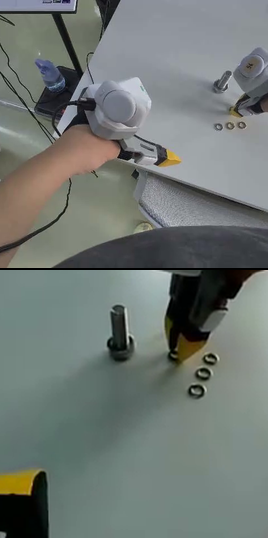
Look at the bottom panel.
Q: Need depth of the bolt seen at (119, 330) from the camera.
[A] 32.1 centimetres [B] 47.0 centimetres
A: A
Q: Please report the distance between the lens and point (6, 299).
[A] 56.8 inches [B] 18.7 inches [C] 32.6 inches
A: B
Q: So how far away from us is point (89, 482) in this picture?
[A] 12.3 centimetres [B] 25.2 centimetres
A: B
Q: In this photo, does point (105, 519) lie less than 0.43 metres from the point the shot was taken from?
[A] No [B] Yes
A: B
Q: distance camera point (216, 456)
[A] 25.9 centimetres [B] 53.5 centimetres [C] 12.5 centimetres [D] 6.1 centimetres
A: A
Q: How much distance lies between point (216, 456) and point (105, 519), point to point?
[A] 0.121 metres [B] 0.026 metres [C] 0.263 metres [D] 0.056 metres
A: A
